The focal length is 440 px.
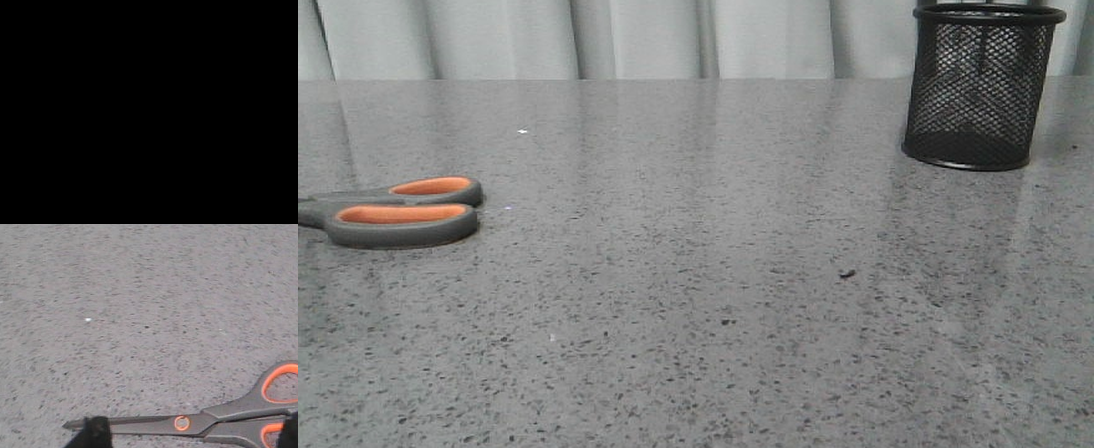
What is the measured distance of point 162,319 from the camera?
0.369m

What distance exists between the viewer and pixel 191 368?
1.121 feet

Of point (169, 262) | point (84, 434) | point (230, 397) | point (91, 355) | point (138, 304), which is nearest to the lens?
point (84, 434)

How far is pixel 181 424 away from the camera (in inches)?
12.19

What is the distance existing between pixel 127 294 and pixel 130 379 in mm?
83

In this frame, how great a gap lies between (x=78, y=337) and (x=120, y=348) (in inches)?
1.42

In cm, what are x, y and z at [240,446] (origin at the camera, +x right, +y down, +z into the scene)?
(6.5, 7.8, 30.6)

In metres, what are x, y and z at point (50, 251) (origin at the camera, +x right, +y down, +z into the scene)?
(-0.090, -0.077, 0.413)

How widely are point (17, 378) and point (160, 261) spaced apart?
0.162 metres

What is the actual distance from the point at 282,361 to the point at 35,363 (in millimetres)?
190

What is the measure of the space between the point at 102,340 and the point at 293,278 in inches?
7.22

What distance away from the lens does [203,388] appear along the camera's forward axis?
0.332 meters

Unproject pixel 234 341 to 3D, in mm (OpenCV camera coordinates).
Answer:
(70, 4, 355)

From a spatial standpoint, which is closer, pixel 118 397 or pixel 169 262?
pixel 118 397

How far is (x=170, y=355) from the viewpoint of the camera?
13.71 inches

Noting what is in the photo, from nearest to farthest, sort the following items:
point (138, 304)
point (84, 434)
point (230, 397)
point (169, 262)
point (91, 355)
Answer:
1. point (84, 434)
2. point (230, 397)
3. point (91, 355)
4. point (138, 304)
5. point (169, 262)

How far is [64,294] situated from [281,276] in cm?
19.6

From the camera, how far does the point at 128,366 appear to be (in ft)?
1.129

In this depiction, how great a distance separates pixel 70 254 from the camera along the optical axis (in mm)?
411

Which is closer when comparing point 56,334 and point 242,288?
point 56,334

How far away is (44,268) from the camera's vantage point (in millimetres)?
402

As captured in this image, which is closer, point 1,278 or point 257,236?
point 1,278

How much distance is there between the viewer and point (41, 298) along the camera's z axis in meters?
0.382
